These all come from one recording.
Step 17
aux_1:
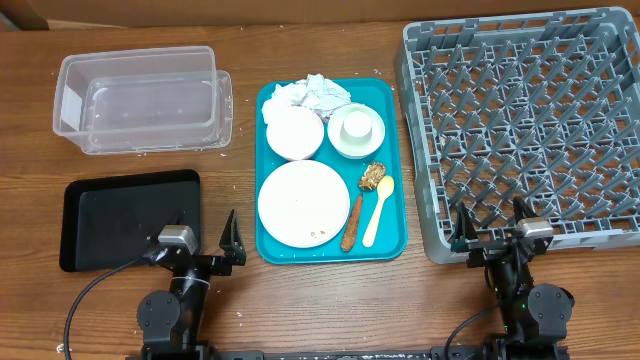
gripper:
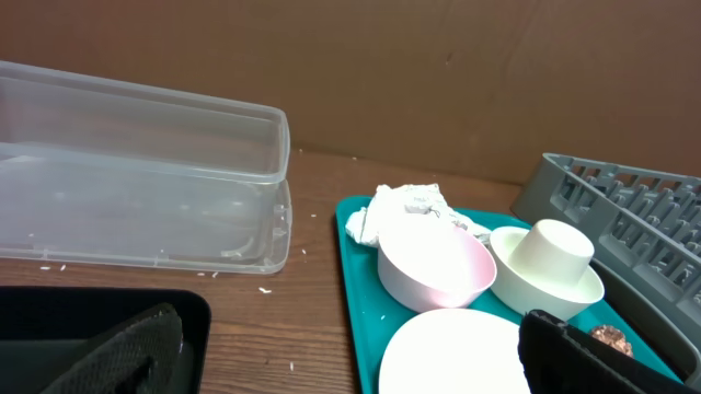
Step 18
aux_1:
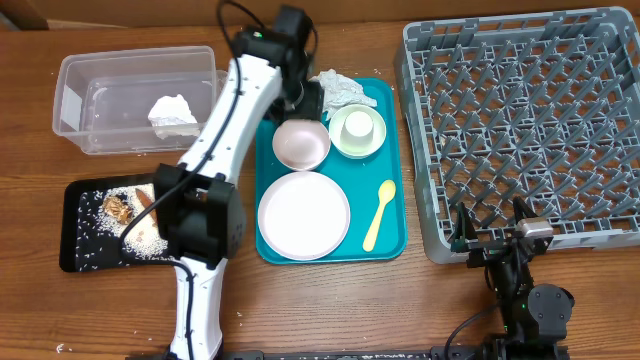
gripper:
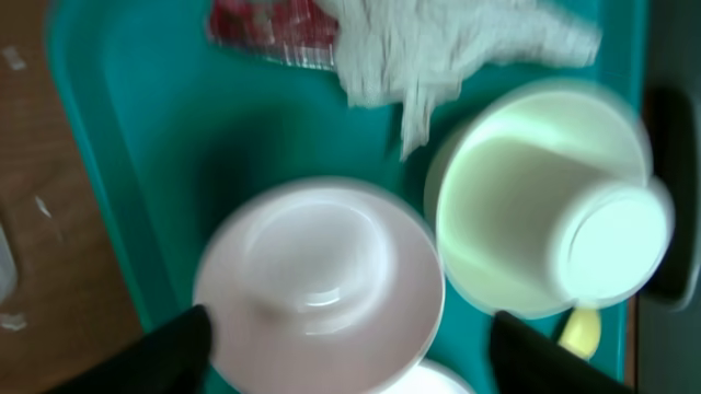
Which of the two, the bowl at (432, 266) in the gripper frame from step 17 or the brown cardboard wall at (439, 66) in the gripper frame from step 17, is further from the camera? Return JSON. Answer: {"result": "brown cardboard wall"}
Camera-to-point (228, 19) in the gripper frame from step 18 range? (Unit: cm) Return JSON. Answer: {"result_cm": 16.2}
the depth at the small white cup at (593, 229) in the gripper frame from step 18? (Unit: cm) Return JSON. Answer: {"result_cm": 13.6}
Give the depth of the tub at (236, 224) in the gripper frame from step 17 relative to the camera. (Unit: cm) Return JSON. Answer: {"result_cm": 34.9}
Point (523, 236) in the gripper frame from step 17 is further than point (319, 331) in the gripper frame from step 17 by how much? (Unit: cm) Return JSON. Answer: {"result_cm": 11.4}
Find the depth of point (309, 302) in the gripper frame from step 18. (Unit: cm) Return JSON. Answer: {"result_cm": 21.4}
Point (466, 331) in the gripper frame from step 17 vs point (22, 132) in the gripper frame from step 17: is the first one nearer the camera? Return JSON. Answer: {"result": true}
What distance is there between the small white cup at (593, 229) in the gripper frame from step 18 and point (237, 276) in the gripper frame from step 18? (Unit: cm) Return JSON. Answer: {"result_cm": 16.6}
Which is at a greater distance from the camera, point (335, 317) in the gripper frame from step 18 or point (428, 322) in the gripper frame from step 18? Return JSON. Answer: {"result": "point (335, 317) in the gripper frame from step 18"}
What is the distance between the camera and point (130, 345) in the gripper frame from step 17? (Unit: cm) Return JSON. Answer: {"result_cm": 7.4}
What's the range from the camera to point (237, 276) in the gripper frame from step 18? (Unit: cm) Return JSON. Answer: {"result_cm": 19.0}
